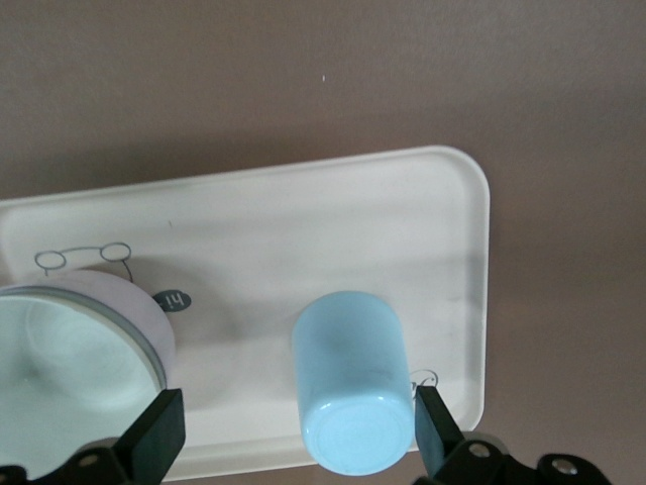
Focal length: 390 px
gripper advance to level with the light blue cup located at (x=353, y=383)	1.9 cm
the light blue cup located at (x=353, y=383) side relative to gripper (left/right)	right
